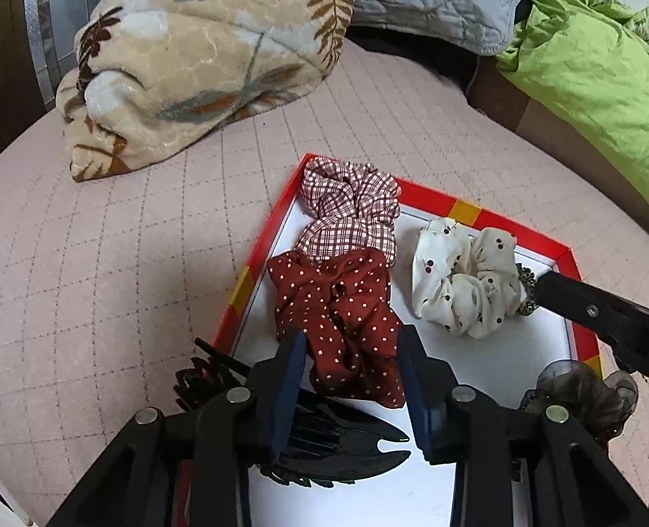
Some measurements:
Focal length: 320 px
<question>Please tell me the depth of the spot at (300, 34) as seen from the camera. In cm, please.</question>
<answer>About 27.0 cm from the camera.</answer>
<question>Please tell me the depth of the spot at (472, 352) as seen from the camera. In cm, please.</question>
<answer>About 18.9 cm from the camera.</answer>
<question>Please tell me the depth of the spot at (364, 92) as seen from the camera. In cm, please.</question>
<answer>About 37.9 cm from the camera.</answer>
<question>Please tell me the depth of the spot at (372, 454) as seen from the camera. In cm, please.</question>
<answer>About 12.4 cm from the camera.</answer>
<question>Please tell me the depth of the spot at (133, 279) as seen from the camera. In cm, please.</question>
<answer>About 18.5 cm from the camera.</answer>
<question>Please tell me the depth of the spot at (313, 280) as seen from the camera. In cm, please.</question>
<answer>About 17.3 cm from the camera.</answer>
